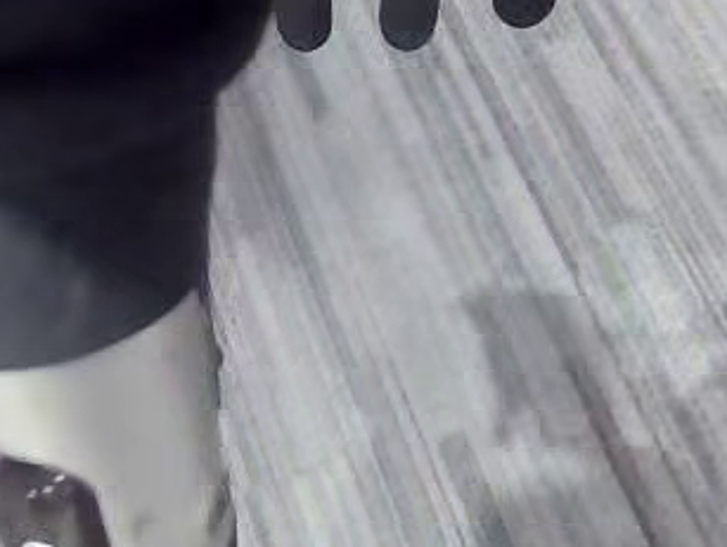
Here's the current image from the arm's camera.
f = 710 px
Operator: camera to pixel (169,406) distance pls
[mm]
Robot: 89
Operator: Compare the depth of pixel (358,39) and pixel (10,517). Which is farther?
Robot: pixel (358,39)
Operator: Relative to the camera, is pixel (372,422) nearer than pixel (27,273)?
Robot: no
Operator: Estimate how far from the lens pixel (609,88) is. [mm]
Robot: 636
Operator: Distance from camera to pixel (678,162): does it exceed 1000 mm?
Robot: no
